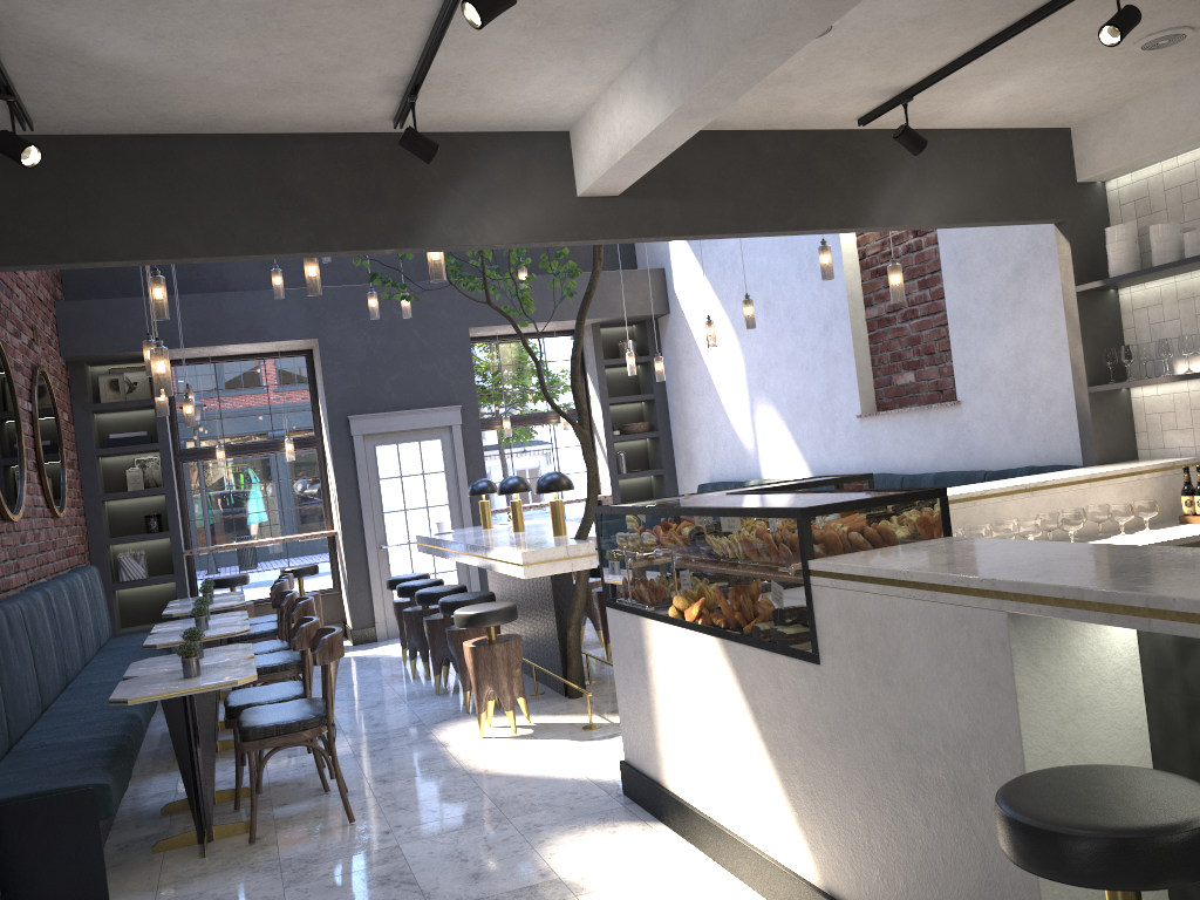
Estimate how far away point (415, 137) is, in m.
3.933
